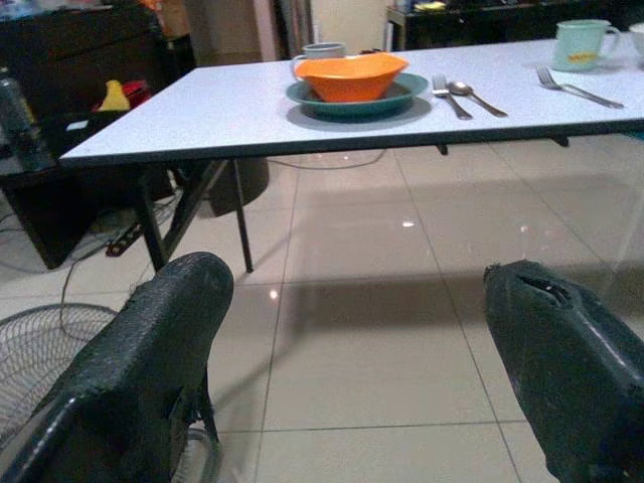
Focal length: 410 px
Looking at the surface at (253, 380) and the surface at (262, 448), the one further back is the surface at (253, 380).
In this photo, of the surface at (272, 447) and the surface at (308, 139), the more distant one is the surface at (272, 447).
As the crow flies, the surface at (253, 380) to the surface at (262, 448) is 170 millimeters.
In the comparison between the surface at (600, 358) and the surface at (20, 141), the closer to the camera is the surface at (600, 358).
